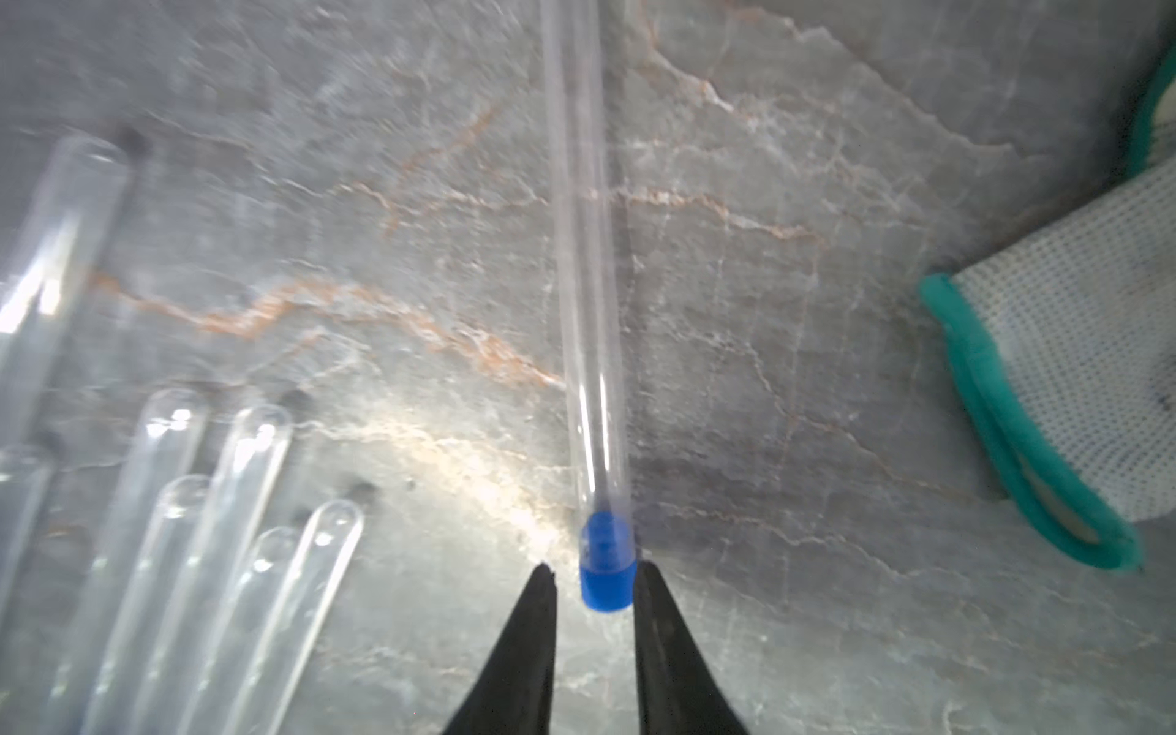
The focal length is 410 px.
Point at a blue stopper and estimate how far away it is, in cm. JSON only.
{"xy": [614, 575], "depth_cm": 10.3}
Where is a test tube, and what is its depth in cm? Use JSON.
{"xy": [573, 82], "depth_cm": 10.7}
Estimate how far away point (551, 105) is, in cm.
10.8
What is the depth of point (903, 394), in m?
0.103
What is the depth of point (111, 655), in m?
0.150
